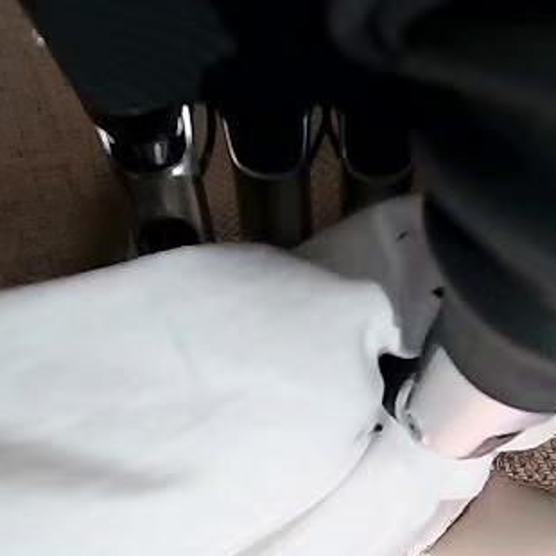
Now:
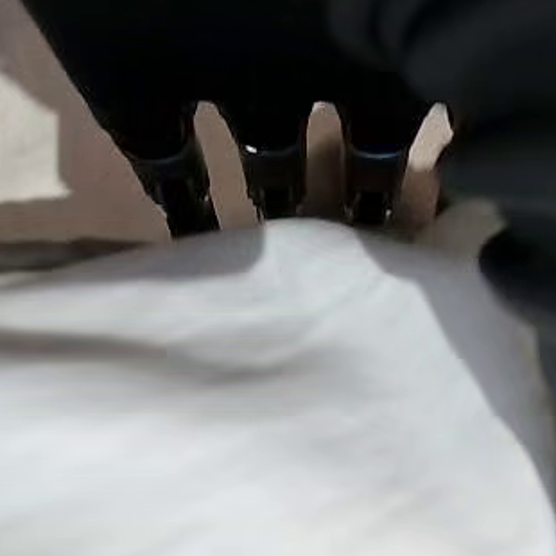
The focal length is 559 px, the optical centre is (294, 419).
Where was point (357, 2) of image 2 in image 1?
on the gripper
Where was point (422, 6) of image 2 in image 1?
on the gripper
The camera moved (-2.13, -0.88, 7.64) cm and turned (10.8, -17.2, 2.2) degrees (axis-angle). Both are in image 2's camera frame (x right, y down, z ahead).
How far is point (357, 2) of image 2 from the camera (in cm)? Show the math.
Match in image 1: it moves with the camera, so can't triangulate
Estimated depth ~ 8.6 cm
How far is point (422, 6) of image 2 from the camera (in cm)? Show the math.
Match in image 1: it moves with the camera, so can't triangulate
Estimated depth ~ 7.6 cm
